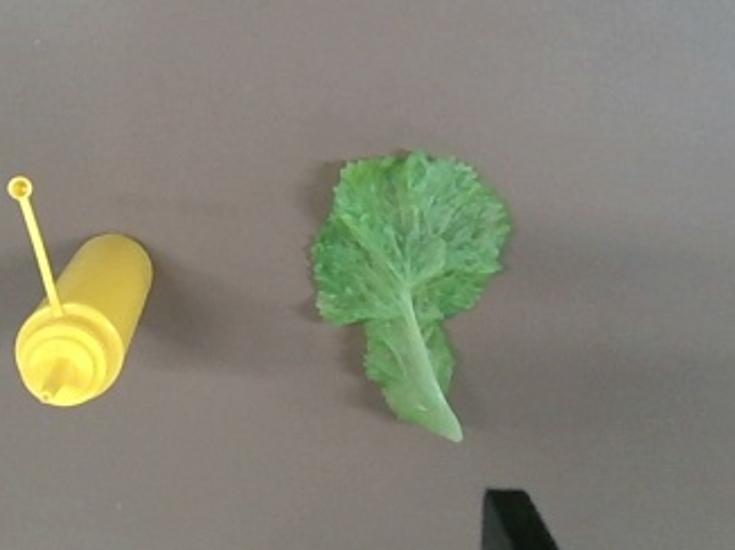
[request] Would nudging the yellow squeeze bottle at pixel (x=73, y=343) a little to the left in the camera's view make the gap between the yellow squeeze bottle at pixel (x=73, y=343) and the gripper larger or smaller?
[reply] Larger.
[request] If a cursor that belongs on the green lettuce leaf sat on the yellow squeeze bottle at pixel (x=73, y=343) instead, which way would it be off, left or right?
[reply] Left.
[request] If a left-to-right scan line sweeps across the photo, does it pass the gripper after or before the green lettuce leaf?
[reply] Before.
